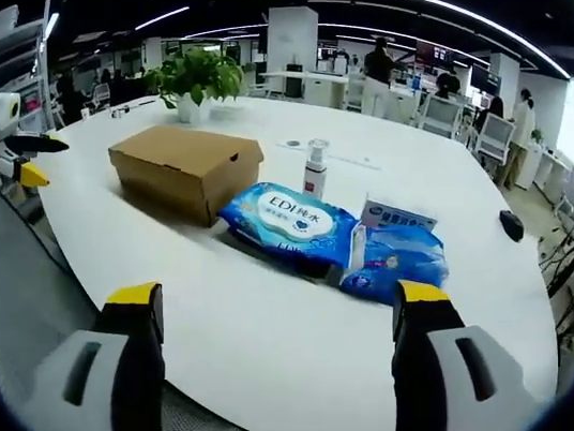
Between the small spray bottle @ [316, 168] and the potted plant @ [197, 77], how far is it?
61.4 centimeters

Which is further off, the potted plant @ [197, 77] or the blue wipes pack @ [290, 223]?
The potted plant

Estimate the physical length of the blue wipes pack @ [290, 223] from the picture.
17.3 centimeters

